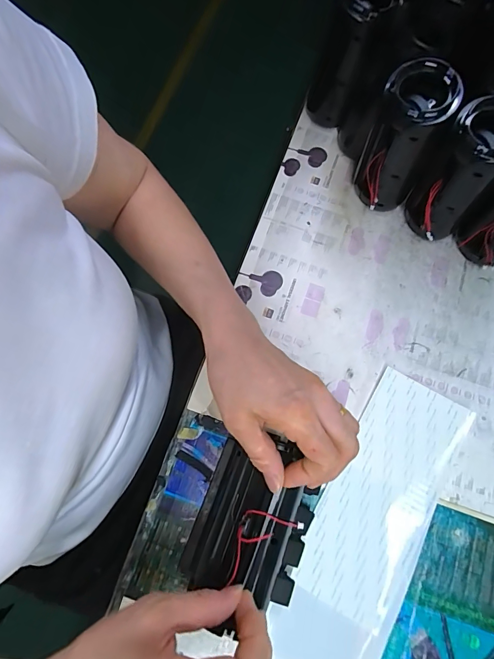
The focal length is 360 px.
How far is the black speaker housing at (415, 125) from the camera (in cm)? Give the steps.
Edge pixels: (444, 60), (361, 200)
Real size ≈ 16.4 cm
Apparent size = √((444 − 361)² + (200 − 60)²) = 163 px
Distance = focal length × real size / apparent size = 360 × 16.4 / 163 = 36.2 cm
